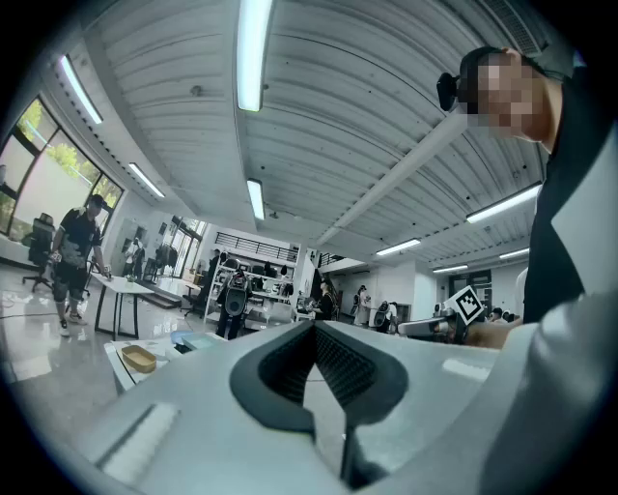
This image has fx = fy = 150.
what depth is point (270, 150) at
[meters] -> The camera is 1.66 metres from point (270, 150).
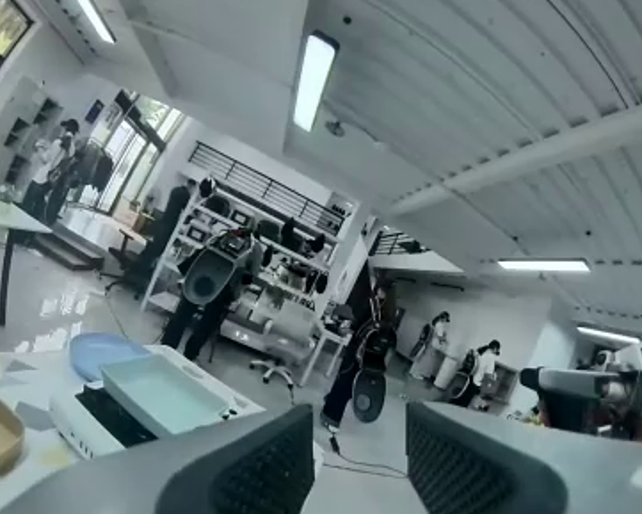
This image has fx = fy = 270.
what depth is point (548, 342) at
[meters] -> The camera is 3.71 metres from point (548, 342).
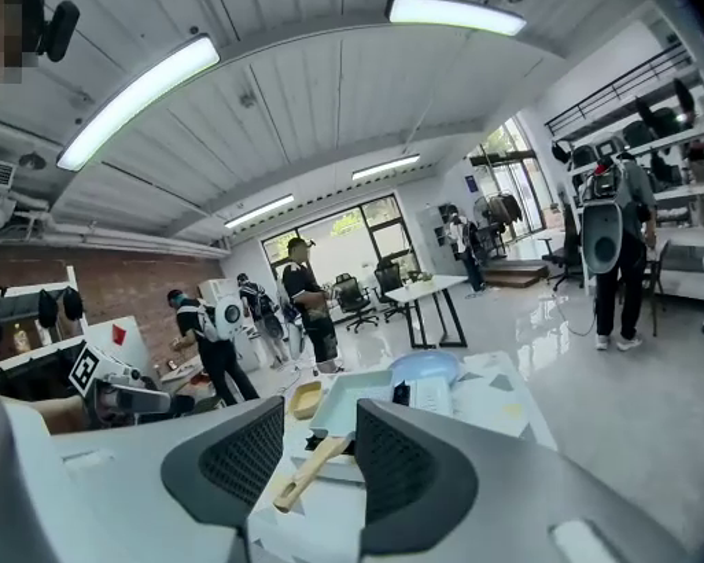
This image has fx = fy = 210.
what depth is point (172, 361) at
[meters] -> The camera is 2.11 metres from point (172, 361).
